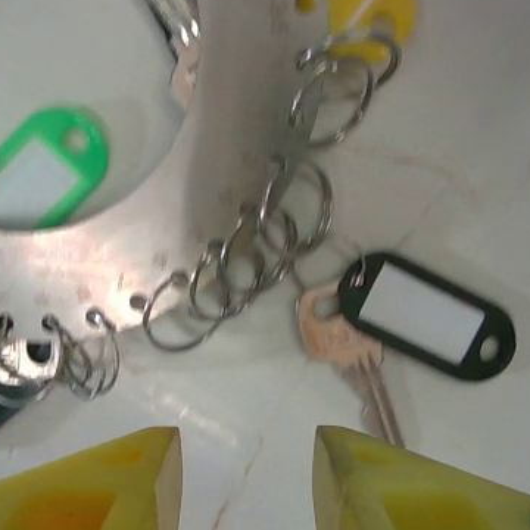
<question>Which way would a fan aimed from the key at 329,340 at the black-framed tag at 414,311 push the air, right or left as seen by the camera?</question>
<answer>Right.</answer>
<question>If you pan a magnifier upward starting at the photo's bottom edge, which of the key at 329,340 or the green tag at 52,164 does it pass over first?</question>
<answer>The key.</answer>
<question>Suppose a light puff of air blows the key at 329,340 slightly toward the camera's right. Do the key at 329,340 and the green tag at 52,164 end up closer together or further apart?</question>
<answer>Further apart.</answer>
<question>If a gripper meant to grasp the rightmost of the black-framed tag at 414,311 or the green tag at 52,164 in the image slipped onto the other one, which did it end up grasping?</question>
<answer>The green tag.</answer>
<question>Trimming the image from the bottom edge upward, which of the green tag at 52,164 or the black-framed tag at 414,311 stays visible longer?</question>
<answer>The green tag.</answer>
